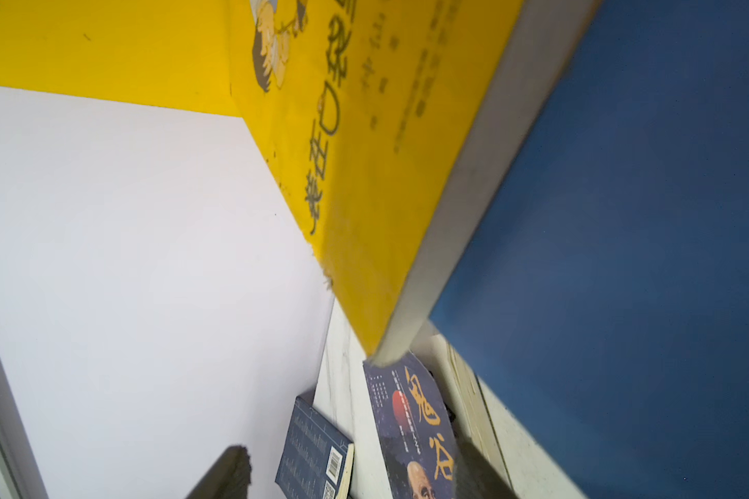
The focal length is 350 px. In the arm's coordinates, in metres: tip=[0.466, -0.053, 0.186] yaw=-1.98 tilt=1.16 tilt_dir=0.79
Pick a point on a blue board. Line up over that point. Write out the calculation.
Blue board: at (642, 305)
Where the gripper would land: (410, 438)
Error right in the picture ≈ 0.053 m
Error up in the picture ≈ 0.049 m
Picture right, in the arm's axes = (cos(yaw), sin(yaw)) = (cos(-1.98), sin(-1.98)) = (-0.398, -0.917)
Picture up, in the arm's axes = (-sin(yaw), cos(yaw)) = (0.917, -0.398)
Move = error right · picture right + error up · picture up = 0.053 · (-0.398, -0.917) + 0.049 · (0.917, -0.398) = (0.024, -0.068) m
Target = tip + move = (0.466, -0.053) + (0.024, -0.068) = (0.490, -0.121) m
Distance to move = √(0.024² + (-0.068)²) = 0.072 m
Lined up before moving (within 0.02 m)? 0.072 ≥ 0.02, so no
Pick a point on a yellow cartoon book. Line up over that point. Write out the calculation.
Yellow cartoon book: at (360, 92)
Where the gripper would land: (410, 438)
Error right in the picture ≈ -0.002 m
Error up in the picture ≈ 0.091 m
Picture right, in the arm's axes = (cos(yaw), sin(yaw)) = (cos(-1.98), sin(-1.98)) = (-0.398, -0.917)
Picture up, in the arm's axes = (-sin(yaw), cos(yaw)) = (0.917, -0.398)
Move = error right · picture right + error up · picture up = -0.002 · (-0.398, -0.917) + 0.091 · (0.917, -0.398) = (0.084, -0.034) m
Target = tip + move = (0.466, -0.053) + (0.084, -0.034) = (0.550, -0.087) m
Distance to move = √(0.084² + (-0.034)²) = 0.091 m
Lined up before moving (within 0.02 m)? 0.091 ≥ 0.02, so no
